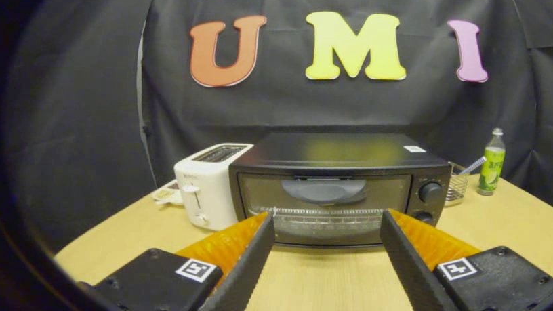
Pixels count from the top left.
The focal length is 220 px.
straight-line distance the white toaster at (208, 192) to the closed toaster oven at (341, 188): 0.229 m
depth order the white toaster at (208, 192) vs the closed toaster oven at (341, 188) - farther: the white toaster
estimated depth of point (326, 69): 0.654 m
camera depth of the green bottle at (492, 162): 0.349 m
